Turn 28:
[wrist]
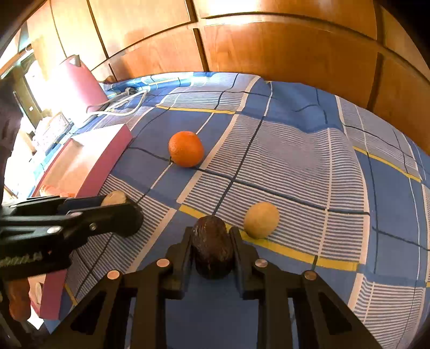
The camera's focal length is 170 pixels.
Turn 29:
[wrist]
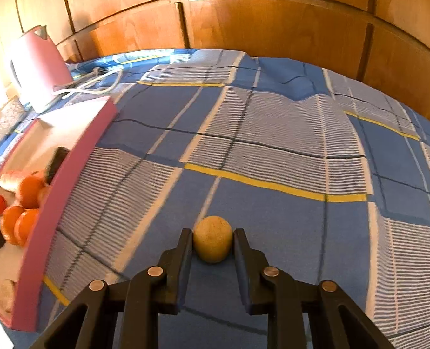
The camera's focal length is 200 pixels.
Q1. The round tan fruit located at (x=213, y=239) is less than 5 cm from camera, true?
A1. No.

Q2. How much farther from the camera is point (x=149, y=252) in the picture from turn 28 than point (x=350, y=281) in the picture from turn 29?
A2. 3.6 cm.

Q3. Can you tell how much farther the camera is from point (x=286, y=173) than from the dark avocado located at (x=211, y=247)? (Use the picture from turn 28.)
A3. Around 5.9 cm.

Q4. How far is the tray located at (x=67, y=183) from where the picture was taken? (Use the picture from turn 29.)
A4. Around 15.6 cm.

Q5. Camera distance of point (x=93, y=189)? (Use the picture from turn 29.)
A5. Around 16.4 cm.

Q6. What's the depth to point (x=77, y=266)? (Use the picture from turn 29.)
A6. Around 11.3 cm.

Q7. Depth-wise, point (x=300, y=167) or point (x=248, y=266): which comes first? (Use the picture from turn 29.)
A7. Point (x=248, y=266).

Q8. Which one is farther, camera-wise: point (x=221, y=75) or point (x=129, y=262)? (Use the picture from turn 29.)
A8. Point (x=221, y=75).

